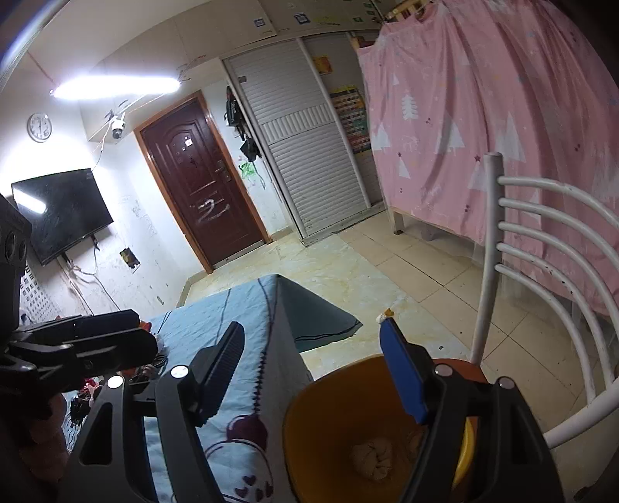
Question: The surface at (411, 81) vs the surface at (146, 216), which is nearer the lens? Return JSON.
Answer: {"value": "surface at (411, 81)"}

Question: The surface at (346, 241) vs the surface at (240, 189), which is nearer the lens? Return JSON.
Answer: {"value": "surface at (346, 241)"}

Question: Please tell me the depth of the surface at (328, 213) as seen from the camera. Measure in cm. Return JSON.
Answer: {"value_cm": 226}

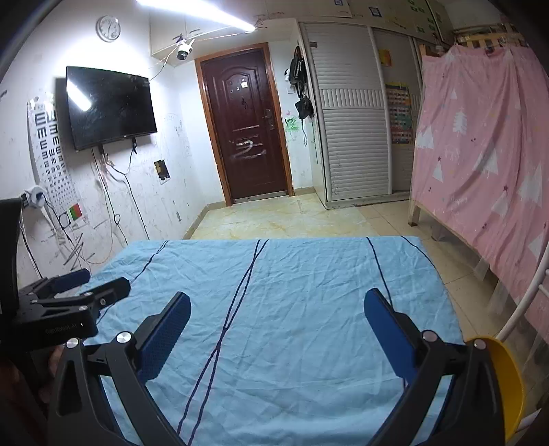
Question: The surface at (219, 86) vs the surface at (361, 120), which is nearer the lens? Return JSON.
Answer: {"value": "surface at (361, 120)"}

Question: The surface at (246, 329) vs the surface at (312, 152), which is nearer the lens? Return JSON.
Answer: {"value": "surface at (246, 329)"}

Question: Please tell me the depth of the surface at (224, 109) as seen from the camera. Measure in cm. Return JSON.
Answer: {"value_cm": 219}

